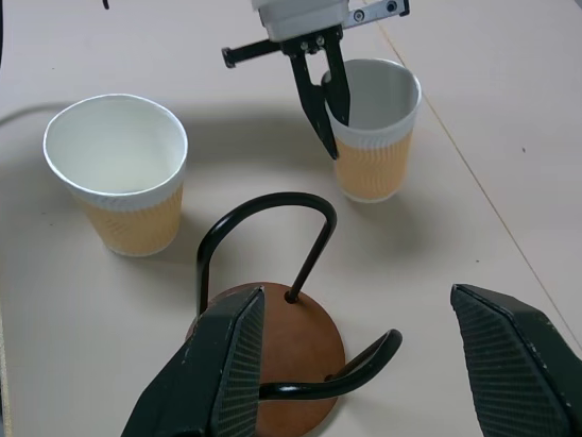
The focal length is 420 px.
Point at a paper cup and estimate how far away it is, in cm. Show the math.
Position in the image: (115, 148)
Endpoints: (83, 101), (177, 231)
Apparent span = √((177 − 83)² + (231 − 101)²) = 160 px
Physical span ≈ 9.8 cm
Depth = focal length × physical span / apparent span = 420 × 9.8 / 160 = 25.7 cm
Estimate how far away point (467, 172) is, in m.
0.418
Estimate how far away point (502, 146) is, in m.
0.450
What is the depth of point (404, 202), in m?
0.379
